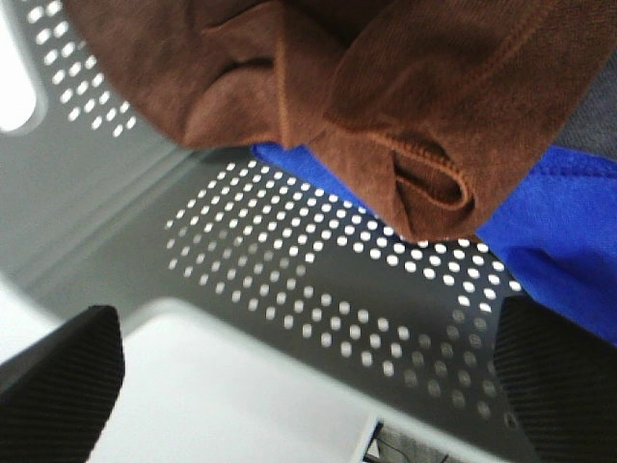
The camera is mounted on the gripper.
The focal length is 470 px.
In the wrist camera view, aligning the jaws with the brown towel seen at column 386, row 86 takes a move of 1 in right and 2 in up.
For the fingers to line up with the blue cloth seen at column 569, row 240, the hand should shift 5 in right.
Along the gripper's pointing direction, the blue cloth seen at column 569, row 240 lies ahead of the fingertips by 4 in.
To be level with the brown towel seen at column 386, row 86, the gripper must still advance 3 in.
